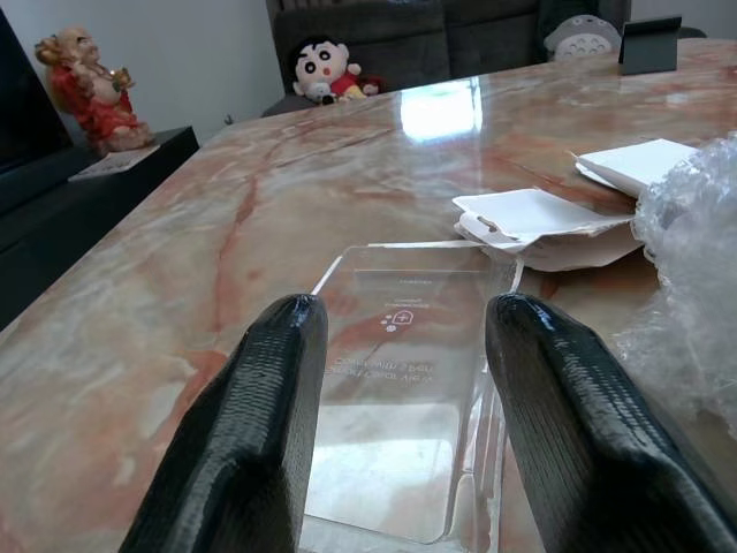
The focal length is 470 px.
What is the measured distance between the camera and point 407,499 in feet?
0.512

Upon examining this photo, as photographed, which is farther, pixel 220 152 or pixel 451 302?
pixel 220 152

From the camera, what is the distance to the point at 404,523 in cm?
14.9

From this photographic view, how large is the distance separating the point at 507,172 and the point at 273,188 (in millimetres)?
235

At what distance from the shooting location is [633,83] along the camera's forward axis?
588 millimetres

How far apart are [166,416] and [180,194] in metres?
0.376

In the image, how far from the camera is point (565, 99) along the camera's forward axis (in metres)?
0.583

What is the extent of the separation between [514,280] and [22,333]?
32.8 cm

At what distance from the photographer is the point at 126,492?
18.7cm

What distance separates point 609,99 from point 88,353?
582 mm

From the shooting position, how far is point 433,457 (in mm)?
167

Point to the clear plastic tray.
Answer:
(402,392)

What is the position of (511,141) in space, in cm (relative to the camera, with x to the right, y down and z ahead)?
(14.2, -13.6, 47.6)

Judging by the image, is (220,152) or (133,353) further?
(220,152)

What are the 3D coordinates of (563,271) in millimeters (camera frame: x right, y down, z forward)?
(104, -1, 253)

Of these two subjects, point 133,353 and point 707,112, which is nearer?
point 133,353

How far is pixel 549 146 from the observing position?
441 millimetres

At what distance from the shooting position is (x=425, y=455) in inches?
6.65
